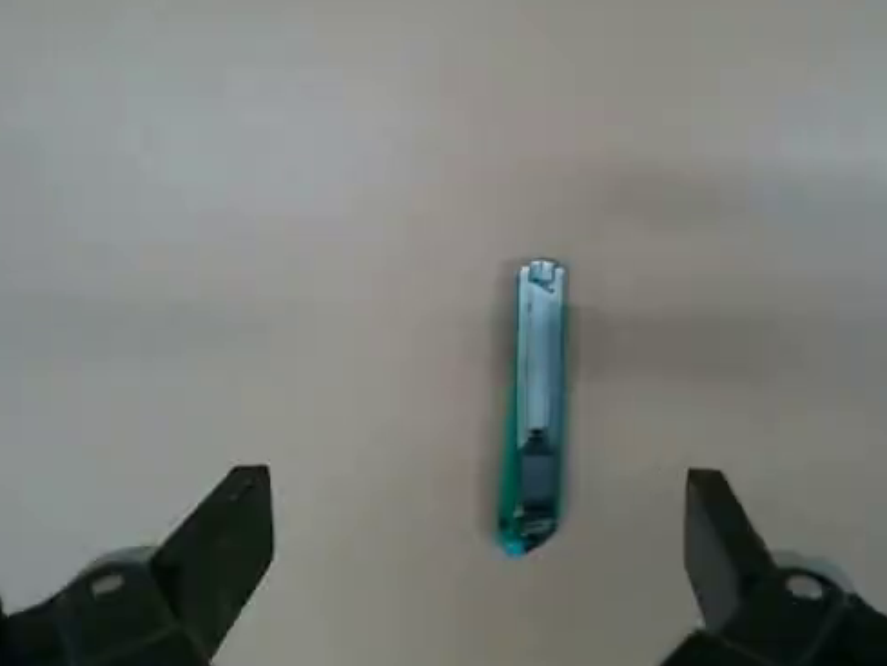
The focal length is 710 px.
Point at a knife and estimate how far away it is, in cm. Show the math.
Position in the image: (536, 409)
Edges: (528, 549), (543, 259)
Span in the image = √((543 - 528)² + (549 - 259)²) = 290 px
True span ≈ 16.6 cm
Depth = focal length · true span / span in the image = 710 · 16.6 / 290 = 40.6 cm
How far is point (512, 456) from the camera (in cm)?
39.2
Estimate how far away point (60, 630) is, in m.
0.089
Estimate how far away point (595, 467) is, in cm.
40.2
